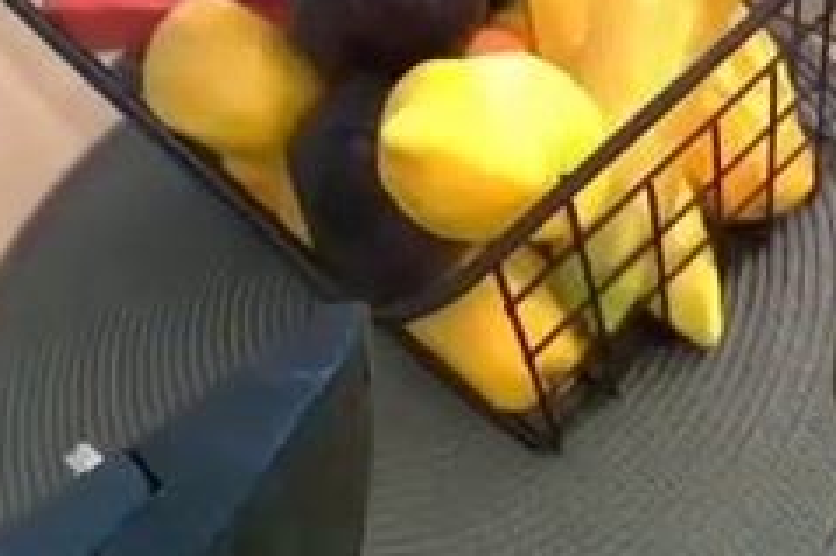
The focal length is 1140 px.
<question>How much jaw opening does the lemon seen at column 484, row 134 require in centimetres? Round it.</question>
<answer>Something like 5 cm.</answer>
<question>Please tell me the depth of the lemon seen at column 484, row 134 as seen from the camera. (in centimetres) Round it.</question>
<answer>27 cm from the camera.</answer>
